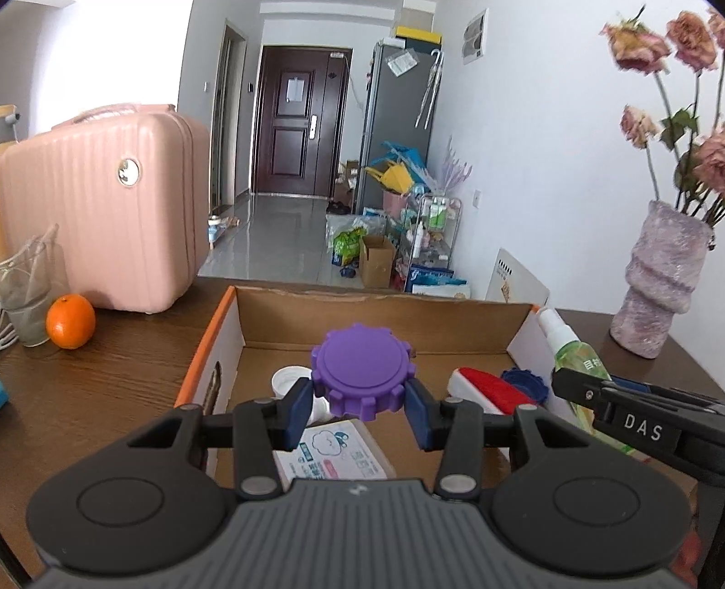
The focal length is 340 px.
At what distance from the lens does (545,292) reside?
41.32 inches

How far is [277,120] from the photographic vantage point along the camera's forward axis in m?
4.039

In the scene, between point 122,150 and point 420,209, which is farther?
point 420,209

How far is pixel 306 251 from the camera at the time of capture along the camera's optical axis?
2.766 m

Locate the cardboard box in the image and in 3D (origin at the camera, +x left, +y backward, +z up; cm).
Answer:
[381, 313], at (-1.9, -34.0, -1.9)

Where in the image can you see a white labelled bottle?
(320, 410)

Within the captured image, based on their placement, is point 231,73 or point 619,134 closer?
point 619,134

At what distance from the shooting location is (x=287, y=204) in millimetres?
4088

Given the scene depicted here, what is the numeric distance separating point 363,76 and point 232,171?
6.888 feet

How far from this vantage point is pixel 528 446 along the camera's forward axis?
0.071m

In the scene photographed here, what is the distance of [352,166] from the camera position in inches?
147.66

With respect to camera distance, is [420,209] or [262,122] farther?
[262,122]

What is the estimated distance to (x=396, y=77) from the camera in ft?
7.891

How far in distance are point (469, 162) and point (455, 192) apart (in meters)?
0.241

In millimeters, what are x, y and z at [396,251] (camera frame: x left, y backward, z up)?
(-217, -2179, 279)

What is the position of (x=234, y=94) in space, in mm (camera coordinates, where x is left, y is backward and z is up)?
(1444, -3207, 2290)

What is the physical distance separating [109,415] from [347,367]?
0.232 m

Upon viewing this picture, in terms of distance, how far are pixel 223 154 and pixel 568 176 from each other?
140.44 inches

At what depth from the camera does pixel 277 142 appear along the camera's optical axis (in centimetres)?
417.6
